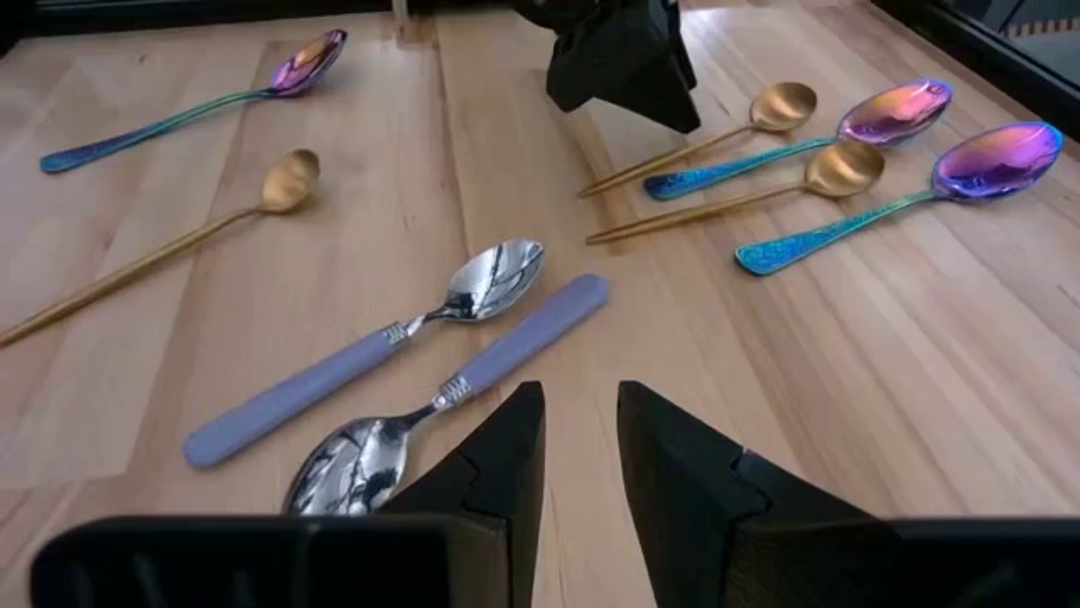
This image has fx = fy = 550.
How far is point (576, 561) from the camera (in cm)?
18.4
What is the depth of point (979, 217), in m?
0.300
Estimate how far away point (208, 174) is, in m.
0.327
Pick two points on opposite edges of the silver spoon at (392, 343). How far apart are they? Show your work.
True size: about 16.4 cm
Edge pixels: (196, 465), (543, 250)
Size in pixels = sqrt((543 - 196)^2 + (465 - 250)^2) = 408 px
